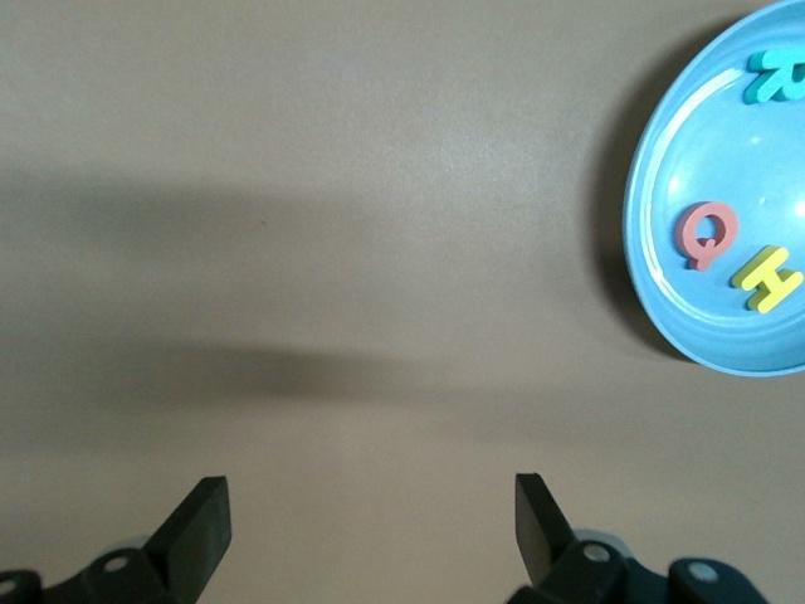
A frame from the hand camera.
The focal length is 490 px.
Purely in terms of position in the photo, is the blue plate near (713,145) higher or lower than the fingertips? higher
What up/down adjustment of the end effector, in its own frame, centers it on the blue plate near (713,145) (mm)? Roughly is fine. 134 millimetres up
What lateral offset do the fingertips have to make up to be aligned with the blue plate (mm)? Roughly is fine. 179 millimetres right
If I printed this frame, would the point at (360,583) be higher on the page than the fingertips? no
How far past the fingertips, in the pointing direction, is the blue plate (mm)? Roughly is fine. 112 millimetres
